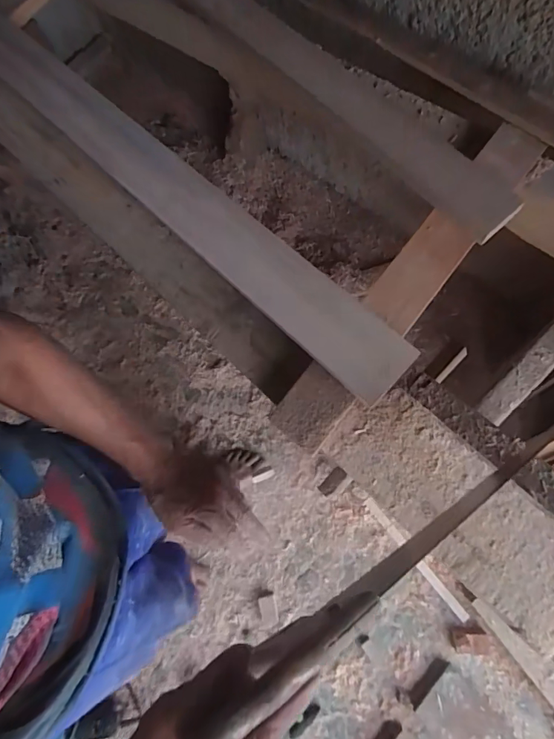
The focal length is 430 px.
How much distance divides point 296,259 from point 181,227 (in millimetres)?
194

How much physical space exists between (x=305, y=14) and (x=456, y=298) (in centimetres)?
90.1

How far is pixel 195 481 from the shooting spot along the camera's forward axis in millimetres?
542

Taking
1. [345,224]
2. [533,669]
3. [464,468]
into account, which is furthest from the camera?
[345,224]

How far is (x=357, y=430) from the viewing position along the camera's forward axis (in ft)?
2.021

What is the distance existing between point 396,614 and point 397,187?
1.166 meters

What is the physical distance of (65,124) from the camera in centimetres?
74.3

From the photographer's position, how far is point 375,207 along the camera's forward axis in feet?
4.499

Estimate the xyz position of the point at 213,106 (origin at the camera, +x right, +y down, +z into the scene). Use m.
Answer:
(-0.241, -0.992, 1.486)

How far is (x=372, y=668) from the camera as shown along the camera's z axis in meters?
1.182

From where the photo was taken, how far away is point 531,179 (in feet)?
2.136

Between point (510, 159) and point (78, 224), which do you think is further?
point (78, 224)

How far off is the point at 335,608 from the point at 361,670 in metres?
0.976

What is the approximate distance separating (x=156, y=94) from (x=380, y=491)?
1698mm

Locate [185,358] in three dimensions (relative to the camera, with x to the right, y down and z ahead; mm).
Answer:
(-293, -47, 1388)

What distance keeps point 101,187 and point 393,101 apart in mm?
546

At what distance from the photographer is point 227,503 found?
54.6 centimetres

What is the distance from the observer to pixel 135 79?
5.118 feet

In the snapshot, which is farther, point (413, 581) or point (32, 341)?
point (413, 581)

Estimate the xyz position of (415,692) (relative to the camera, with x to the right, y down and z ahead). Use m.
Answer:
(0.327, 0.747, 1.145)

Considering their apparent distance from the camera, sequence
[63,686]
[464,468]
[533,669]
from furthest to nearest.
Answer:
[533,669] > [464,468] > [63,686]

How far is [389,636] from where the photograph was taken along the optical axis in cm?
119.2
